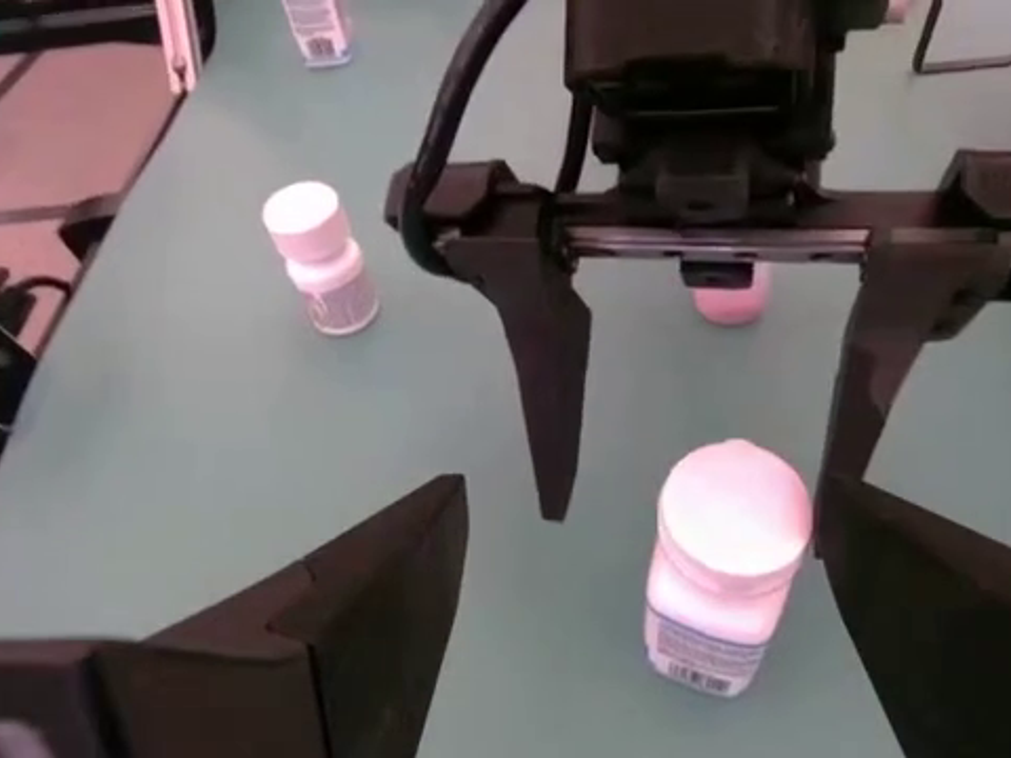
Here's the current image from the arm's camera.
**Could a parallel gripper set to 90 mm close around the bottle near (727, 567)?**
Yes

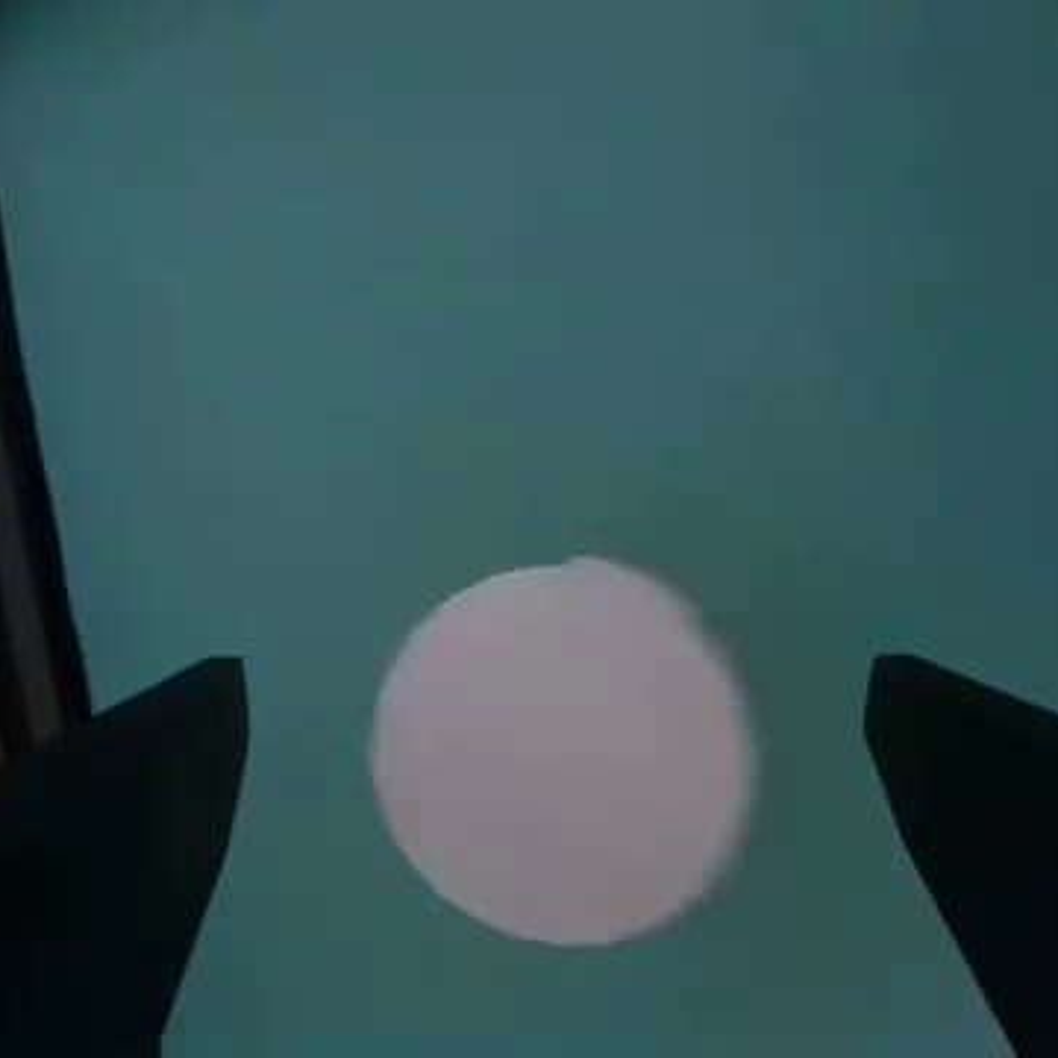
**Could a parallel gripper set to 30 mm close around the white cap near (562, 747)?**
No

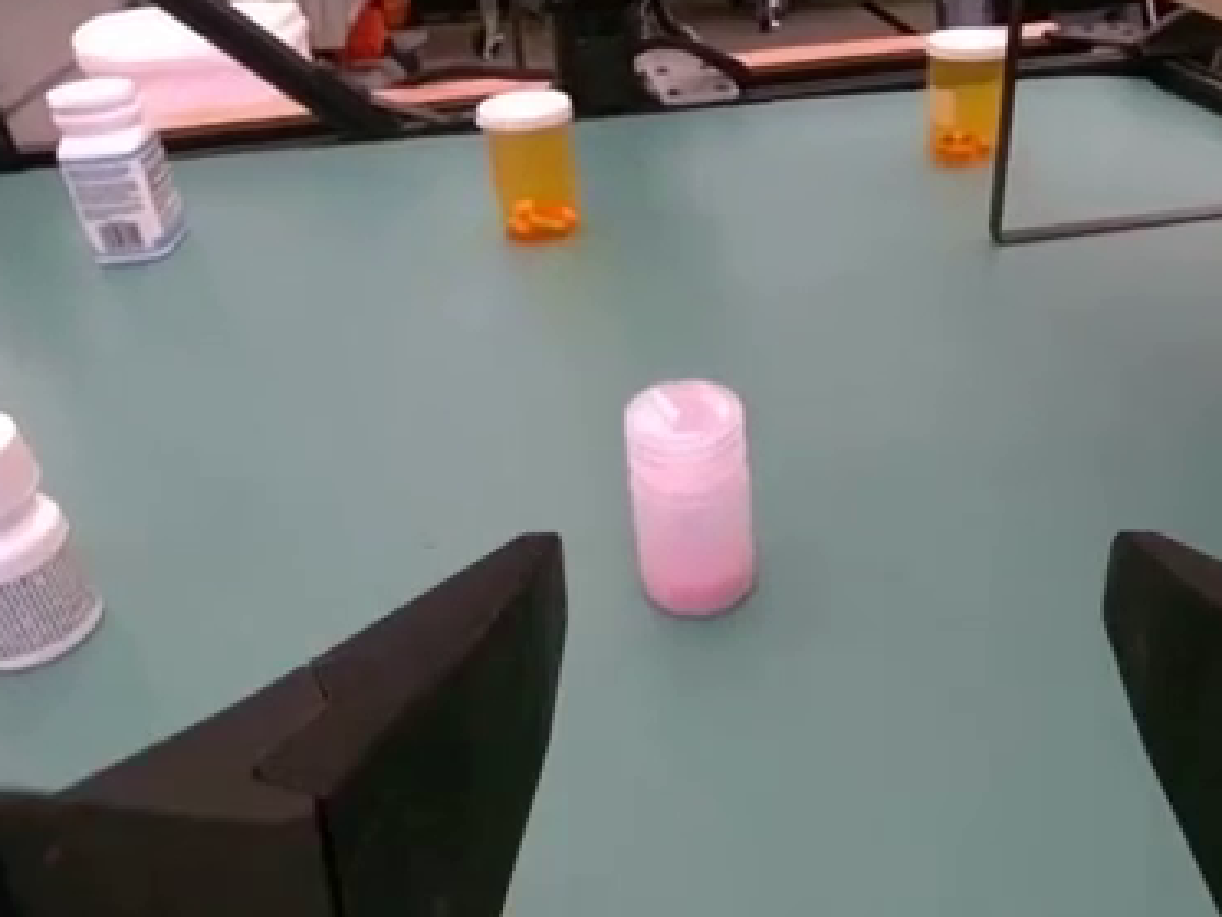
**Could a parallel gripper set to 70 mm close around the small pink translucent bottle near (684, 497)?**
Yes

